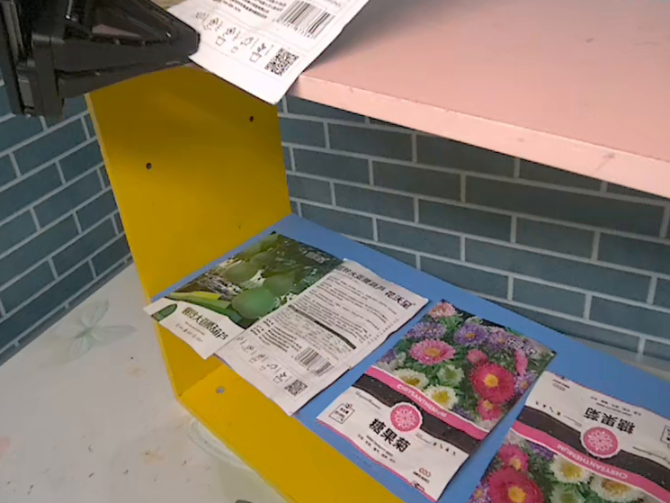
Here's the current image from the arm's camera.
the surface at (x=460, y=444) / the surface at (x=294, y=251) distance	28 cm.
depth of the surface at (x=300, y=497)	59 cm.
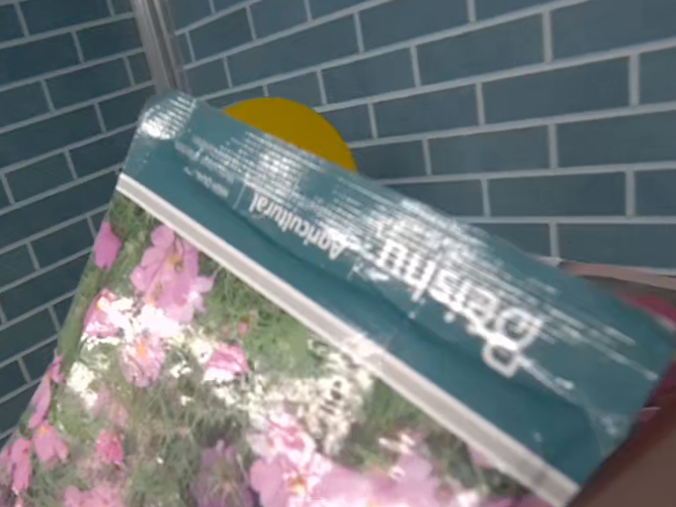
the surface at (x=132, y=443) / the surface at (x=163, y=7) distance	87 cm.
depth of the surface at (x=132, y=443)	13 cm.
